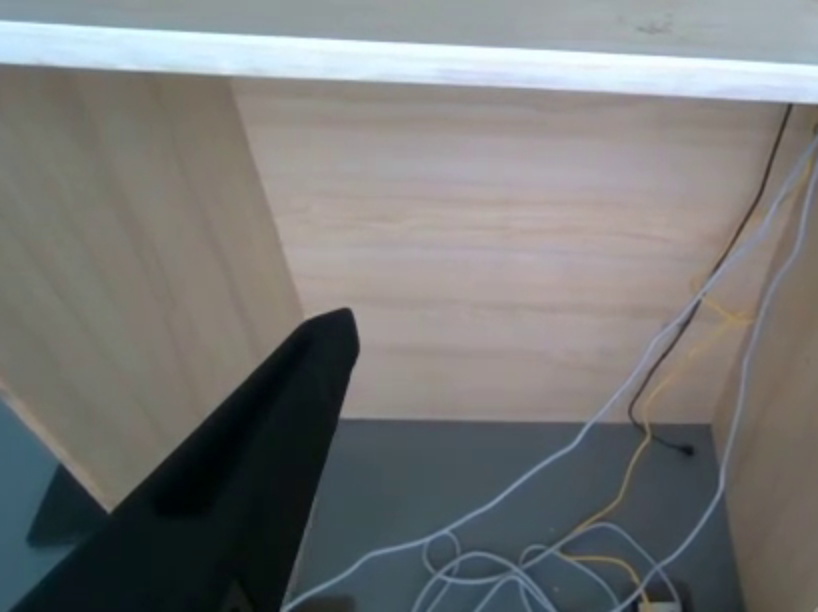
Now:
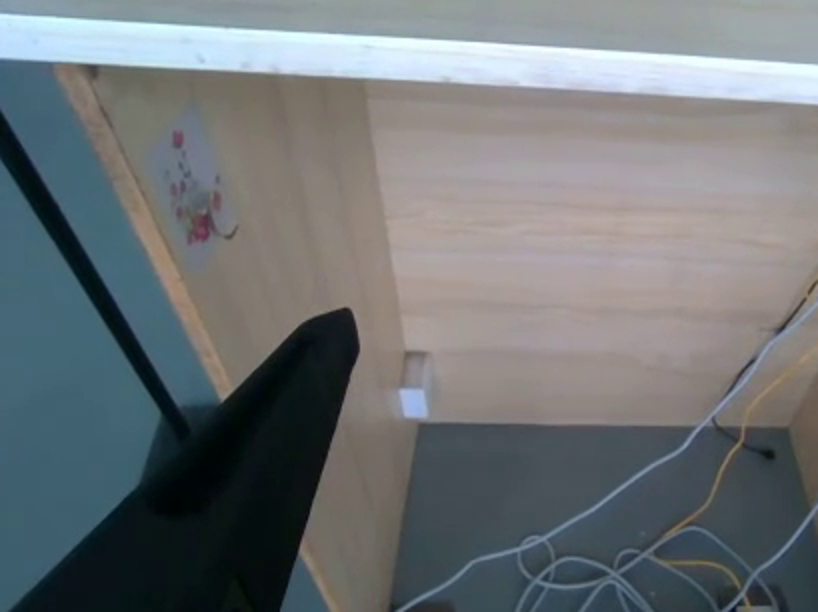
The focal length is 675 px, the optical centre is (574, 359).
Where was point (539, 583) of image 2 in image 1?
[441, 577]
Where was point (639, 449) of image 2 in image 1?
[546, 444]
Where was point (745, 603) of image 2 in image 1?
[643, 599]
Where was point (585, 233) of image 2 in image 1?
[470, 227]
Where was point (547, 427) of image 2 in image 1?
[465, 422]
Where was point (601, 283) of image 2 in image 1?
[495, 277]
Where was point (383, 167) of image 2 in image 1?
[258, 161]
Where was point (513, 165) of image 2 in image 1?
[387, 159]
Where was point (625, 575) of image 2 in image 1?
[528, 570]
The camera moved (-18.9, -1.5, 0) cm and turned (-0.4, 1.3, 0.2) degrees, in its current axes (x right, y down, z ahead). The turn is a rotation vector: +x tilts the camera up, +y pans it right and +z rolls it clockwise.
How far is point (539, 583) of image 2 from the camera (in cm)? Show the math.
Same point in image 1: (441, 577)
Lens distortion: small
With the camera's turn undone = (441, 577) rotated by (0.4, -1.3, -0.2) degrees = (426, 573)
Disparity in x = 426 - 539 = -113 px
Pixels from centre = 426 - 574 = -148 px
Depth = (focal length · move right - pixels from centre · move ahead) / disparity = (675 · (-18.9) - (-148) · 0) / (-113) = (-12757.5 - 0) / (-113) = -12757.5 / (-113) = 112.9 cm
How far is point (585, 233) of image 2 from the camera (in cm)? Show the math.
Same point in image 1: (470, 227)
Lens distortion: small
With the camera's turn undone = (470, 227) rotated by (0.4, -1.3, -0.2) degrees = (454, 222)
Disparity in x = 454 - 585 = -131 px
Pixels from centre = 454 - 574 = -120 px
Depth = (focal length · move right - pixels from centre · move ahead) / disparity = (675 · (-18.9) - (-120) · 0) / (-131) = (-12757.5 - 0) / (-131) = -12757.5 / (-131) = 97.4 cm
